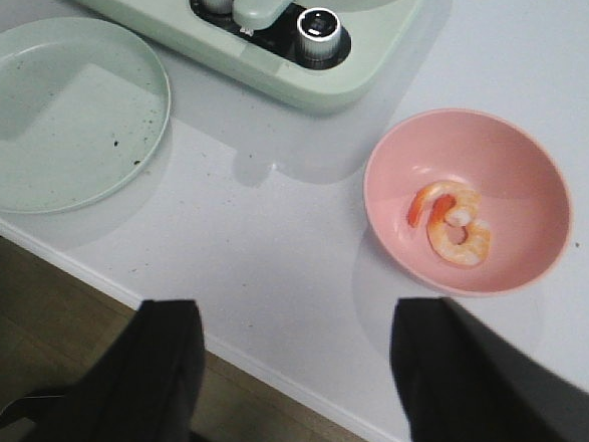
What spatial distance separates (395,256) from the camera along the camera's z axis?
0.312m

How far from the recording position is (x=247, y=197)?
38.3 centimetres

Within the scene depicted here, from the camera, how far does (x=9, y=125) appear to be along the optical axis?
0.395m

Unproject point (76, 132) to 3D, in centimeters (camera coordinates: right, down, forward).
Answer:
(-17.5, -7.1, 39.4)

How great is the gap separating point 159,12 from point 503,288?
0.315 metres

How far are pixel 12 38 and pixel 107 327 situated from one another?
2.607 ft

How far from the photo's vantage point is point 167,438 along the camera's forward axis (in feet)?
0.263

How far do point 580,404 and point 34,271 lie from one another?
1237 mm

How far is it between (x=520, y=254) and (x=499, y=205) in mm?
43

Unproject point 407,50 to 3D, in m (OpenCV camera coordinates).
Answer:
(0.103, -0.154, 0.446)

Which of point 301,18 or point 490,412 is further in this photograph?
point 301,18

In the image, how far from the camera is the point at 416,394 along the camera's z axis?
3.64 inches

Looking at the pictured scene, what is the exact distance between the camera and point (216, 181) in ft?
1.268

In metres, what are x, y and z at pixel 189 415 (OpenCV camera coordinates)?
(-0.021, 0.038, 0.099)

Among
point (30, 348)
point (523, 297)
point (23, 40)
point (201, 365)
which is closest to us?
point (201, 365)

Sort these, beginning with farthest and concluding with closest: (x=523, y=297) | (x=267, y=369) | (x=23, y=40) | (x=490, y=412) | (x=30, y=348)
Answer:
(x=30, y=348), (x=23, y=40), (x=523, y=297), (x=267, y=369), (x=490, y=412)

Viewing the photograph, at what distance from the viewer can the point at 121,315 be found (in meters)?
1.098

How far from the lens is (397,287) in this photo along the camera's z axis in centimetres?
36.0

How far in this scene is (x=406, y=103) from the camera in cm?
42.3

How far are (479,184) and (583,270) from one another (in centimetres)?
9.6

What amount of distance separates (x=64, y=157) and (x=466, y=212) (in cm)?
30.9

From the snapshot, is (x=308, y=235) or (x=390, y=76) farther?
(x=390, y=76)

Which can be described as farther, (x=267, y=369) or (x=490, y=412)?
(x=267, y=369)
